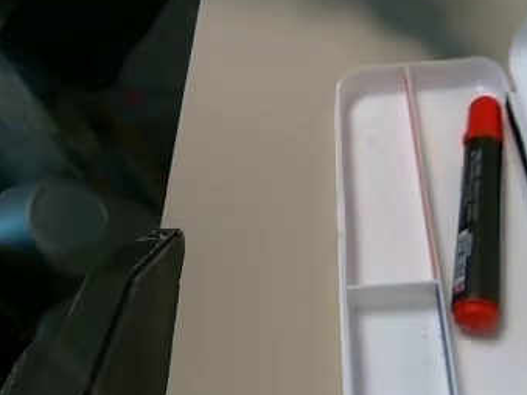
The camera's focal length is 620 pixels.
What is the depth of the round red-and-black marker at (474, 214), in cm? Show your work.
True size ≈ 1.6 cm
Edge pixels: (460, 214), (499, 214)
Apparent size = 499 - 460 = 39 px
Distance from the camera = focal length × true size / apparent size = 620 × 1.6 / 39 = 25.4 cm
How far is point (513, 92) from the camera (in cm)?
30.9
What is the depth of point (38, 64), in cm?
94.3
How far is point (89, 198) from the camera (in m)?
0.484
